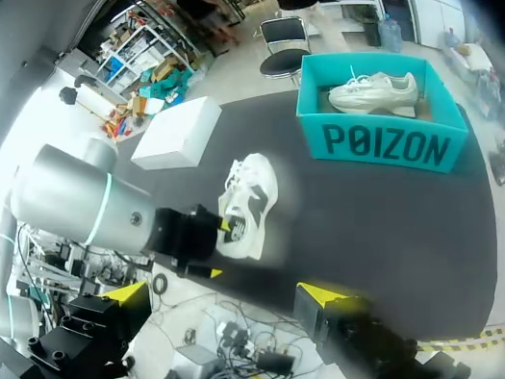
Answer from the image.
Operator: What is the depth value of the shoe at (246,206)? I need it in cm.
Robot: 45.9 cm
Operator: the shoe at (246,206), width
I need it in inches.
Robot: 5.0 in
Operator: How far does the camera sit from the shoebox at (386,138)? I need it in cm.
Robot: 30.2 cm
